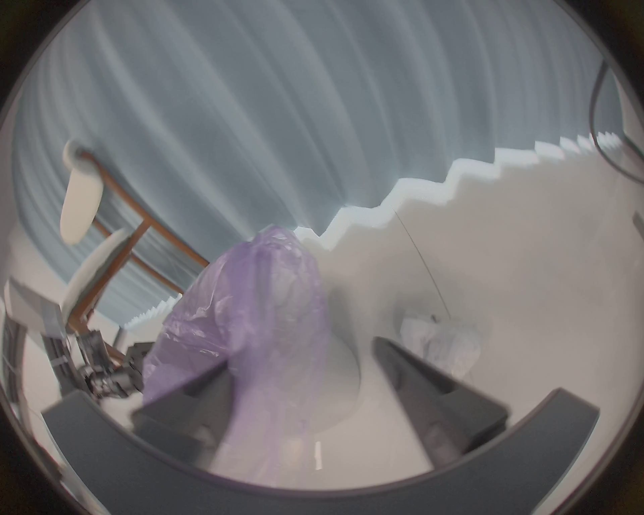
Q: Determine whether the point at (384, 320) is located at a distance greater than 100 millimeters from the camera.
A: yes
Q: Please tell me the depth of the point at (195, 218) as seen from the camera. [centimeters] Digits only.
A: 49.3
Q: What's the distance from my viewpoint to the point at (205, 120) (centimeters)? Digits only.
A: 32.6
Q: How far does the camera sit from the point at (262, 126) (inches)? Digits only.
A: 11.9
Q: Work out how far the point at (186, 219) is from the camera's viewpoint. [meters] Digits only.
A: 0.472
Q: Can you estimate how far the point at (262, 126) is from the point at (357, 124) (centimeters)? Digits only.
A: 20.2
